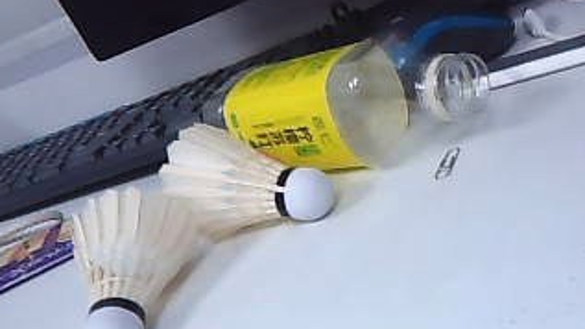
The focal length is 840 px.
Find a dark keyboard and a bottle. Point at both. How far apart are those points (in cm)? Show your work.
Dark keyboard: pixel (120, 145), depth: about 62.4 cm
Bottle: pixel (329, 111), depth: about 42.2 cm
Gap across the image: about 16.1 cm
Depth gap = 62.4 - 42.2 = 20.2 cm
Distance = sqrt(gap across the image^2 + depth gap^2) = sqrt(16.1^2 + 20.2^2) = 25.8 cm
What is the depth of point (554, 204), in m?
0.338
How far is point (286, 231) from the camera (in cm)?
43.2
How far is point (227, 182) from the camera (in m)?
0.426
